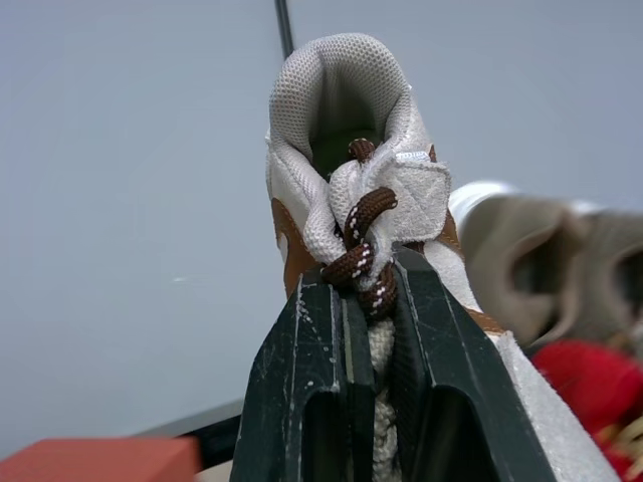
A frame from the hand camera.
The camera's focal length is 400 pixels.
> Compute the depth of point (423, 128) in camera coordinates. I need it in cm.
10.4 centimetres
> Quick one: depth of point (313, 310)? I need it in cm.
6.8 centimetres
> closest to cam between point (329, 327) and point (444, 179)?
Point (329, 327)
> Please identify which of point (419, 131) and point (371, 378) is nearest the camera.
Point (371, 378)
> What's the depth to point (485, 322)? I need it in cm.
8.1 centimetres
